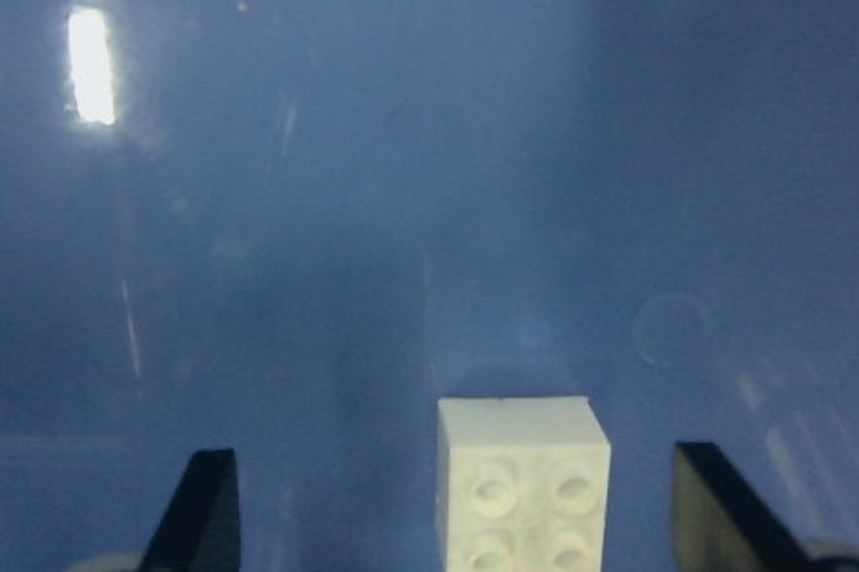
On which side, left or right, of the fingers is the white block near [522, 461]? Right
